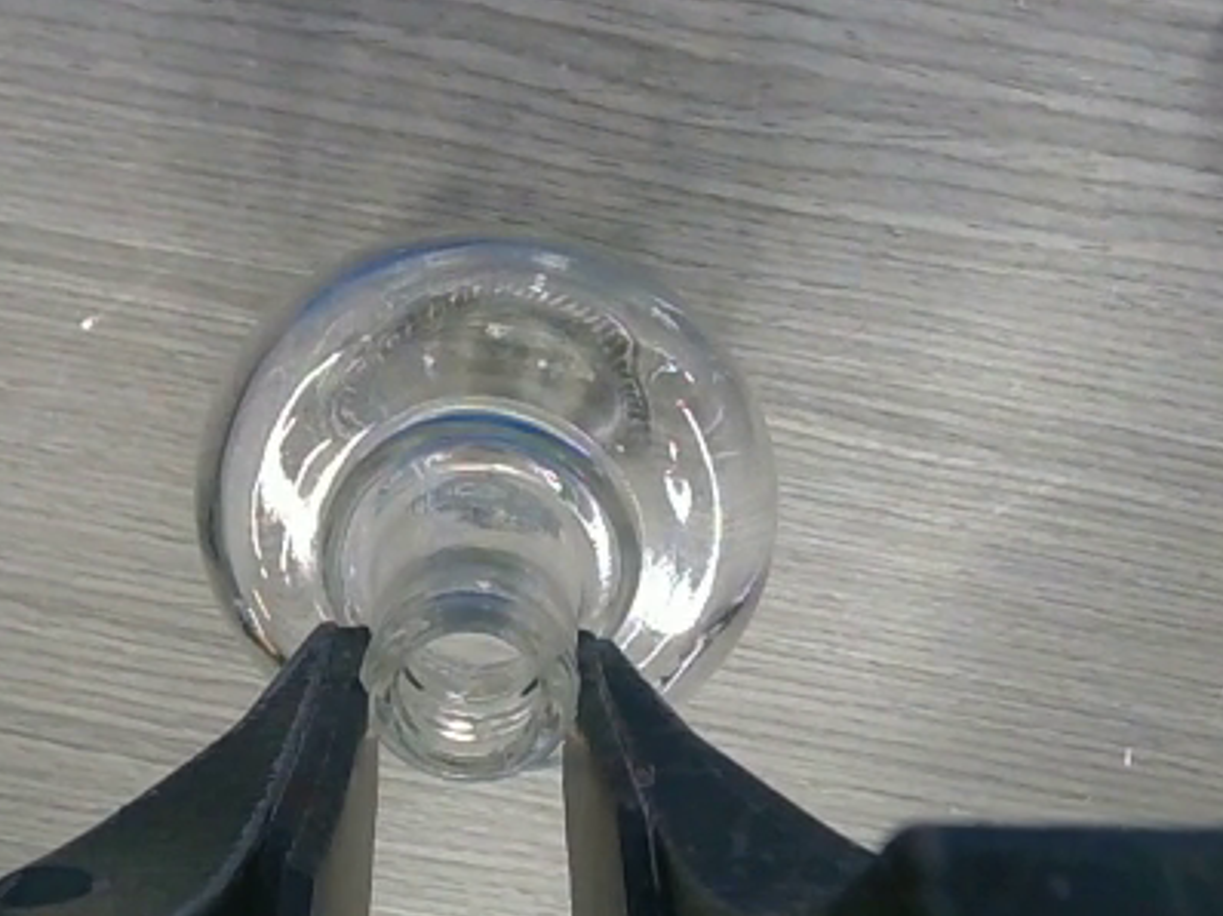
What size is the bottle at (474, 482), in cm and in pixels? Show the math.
Real size ≈ 7.3 cm
Opposite edges: (300, 308), (680, 688)
Size in pixels = √((680 - 300)² + (688 - 308)²) = 537 px
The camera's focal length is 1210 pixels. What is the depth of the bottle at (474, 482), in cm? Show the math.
Distance = focal length × real size / size in pixels = 1210 × 7.3 / 537 = 16.4 cm
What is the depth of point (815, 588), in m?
0.214
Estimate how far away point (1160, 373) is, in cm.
19.5
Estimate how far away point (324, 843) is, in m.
0.092
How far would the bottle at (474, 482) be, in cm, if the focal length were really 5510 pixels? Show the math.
Distance = focal length × real size / size in pixels = 5510 × 7.3 / 537 = 74.9 cm
